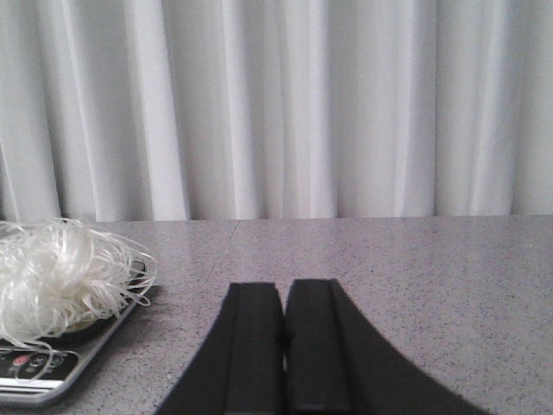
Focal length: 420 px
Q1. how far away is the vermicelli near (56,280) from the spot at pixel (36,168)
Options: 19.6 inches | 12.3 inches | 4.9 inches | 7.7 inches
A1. 19.6 inches

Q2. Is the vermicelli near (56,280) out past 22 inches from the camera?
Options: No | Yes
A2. No

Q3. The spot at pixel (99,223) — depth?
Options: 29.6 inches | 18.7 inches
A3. 29.6 inches

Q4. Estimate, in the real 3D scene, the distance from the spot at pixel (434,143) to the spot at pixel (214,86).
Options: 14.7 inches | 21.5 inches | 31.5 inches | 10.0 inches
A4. 14.7 inches

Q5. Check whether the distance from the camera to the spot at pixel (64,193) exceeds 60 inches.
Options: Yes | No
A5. No

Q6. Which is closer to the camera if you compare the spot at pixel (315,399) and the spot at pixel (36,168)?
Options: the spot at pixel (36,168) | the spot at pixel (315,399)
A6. the spot at pixel (315,399)

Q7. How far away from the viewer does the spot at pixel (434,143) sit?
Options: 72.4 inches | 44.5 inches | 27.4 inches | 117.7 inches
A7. 27.4 inches

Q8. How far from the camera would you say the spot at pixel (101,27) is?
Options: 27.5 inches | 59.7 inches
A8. 27.5 inches

